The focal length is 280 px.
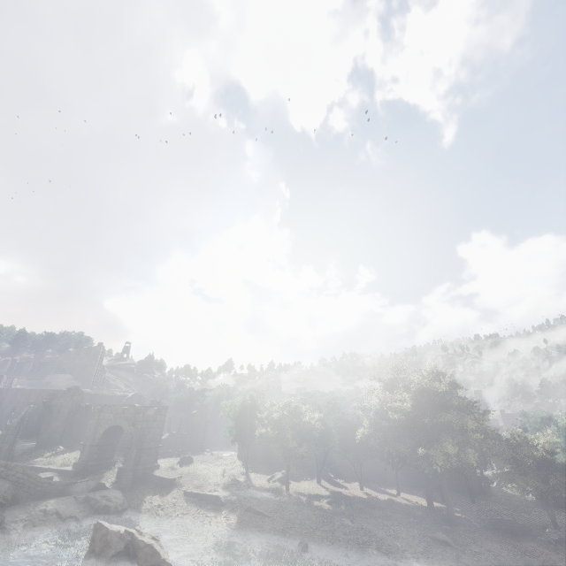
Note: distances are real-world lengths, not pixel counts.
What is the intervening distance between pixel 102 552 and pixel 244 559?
8.18 meters

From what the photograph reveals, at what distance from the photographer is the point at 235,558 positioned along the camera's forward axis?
57.9 ft

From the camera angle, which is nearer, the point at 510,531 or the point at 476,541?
the point at 476,541

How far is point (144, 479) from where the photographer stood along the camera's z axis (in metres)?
26.3

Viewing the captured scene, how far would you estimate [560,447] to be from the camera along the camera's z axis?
82.3 feet

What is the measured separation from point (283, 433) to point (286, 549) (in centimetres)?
842

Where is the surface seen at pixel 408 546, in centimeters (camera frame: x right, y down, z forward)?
(854, 1801, 1931)

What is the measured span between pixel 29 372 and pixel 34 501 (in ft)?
261

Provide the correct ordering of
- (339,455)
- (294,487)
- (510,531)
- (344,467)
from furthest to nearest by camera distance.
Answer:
(344,467) → (339,455) → (294,487) → (510,531)

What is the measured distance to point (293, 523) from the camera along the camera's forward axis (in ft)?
70.0

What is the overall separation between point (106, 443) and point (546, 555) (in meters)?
37.8

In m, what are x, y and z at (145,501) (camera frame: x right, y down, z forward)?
(-11.17, 17.78, 22.98)

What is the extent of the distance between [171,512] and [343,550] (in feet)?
42.9

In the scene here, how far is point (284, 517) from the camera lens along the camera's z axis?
2194 centimetres

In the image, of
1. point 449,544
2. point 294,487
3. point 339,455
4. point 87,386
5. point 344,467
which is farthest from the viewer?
point 87,386

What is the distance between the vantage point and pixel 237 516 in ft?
70.9

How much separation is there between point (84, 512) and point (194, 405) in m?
54.7

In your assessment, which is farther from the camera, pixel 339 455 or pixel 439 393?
pixel 339 455

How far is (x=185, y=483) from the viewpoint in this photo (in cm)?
2662

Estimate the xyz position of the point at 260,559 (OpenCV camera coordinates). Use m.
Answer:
(-1.41, 17.24, 17.66)

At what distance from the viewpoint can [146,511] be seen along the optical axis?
2175cm

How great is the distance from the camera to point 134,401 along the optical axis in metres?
50.2

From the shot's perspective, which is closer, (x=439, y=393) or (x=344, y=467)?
(x=439, y=393)
